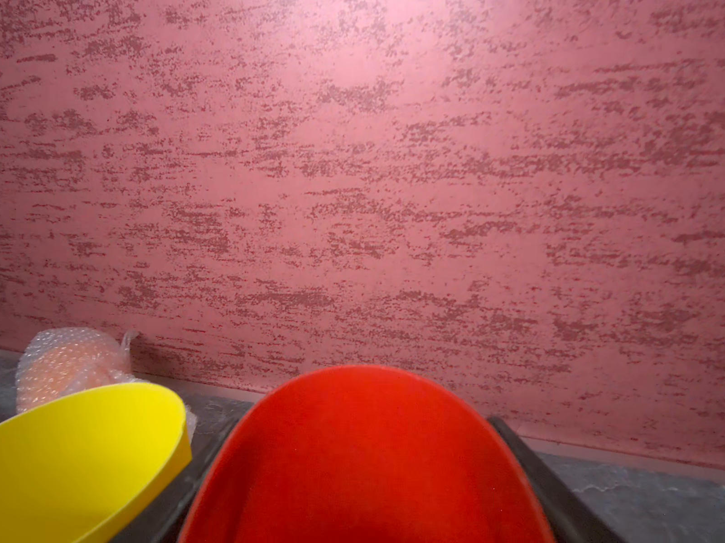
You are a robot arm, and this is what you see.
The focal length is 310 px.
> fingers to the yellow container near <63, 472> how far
about 142 mm
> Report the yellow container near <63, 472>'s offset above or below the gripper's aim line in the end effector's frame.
down 49 mm
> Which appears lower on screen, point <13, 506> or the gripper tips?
point <13, 506>
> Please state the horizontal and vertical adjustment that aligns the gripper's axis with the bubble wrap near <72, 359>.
left 295 mm; down 131 mm
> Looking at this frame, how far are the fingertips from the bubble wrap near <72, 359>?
about 366 mm
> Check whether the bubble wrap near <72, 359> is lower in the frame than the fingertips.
no
